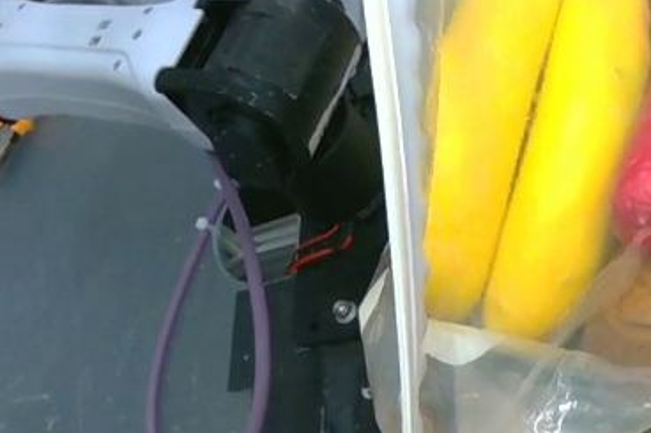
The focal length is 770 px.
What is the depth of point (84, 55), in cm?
39.3
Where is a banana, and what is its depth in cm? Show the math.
Pixel: (552, 239)
Edges: (529, 132), (621, 157)
Apparent size = √((621 - 529)² + (157 - 132)²) = 95 px
Real size ≈ 3.0 cm
Depth = focal length × real size / apparent size = 770 × 3.0 / 95 = 24.3 cm
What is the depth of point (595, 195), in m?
0.23
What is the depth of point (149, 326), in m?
0.50
